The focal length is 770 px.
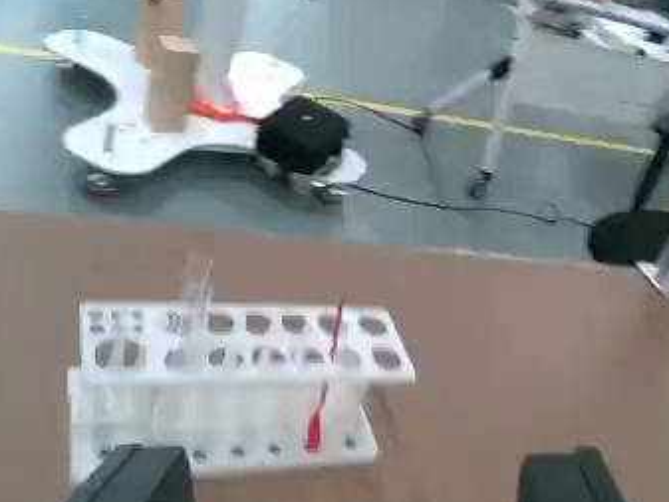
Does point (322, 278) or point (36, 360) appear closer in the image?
point (36, 360)

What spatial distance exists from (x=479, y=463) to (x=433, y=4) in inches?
167.70

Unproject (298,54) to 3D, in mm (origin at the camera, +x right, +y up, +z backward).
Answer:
(-146, 836, -3263)

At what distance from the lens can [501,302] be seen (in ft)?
2.690

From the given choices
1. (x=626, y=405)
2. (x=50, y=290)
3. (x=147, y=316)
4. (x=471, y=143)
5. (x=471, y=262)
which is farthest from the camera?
(x=471, y=143)

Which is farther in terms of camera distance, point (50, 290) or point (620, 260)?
point (620, 260)

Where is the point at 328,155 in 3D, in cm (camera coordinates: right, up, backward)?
(-1.3, 27.3, -220.4)

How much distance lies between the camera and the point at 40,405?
0.561 metres

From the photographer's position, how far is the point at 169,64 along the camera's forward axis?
6.730 feet

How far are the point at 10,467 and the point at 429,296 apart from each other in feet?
1.383

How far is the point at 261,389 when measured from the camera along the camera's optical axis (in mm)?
526

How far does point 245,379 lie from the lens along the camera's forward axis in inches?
19.63

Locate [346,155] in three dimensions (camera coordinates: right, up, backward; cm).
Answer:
(4.1, 29.3, -235.5)

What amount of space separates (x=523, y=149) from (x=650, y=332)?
2.368 meters

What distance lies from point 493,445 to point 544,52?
6.985 ft

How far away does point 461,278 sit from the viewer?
835 millimetres

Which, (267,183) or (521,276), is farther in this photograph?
(267,183)

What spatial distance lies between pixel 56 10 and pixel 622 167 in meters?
2.387

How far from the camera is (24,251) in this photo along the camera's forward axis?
26.84 inches

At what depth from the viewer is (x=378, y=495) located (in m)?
0.573

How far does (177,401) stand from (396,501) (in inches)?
7.17

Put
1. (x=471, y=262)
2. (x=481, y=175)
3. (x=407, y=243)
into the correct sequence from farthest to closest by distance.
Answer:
(x=481, y=175), (x=407, y=243), (x=471, y=262)

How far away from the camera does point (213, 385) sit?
0.497 meters
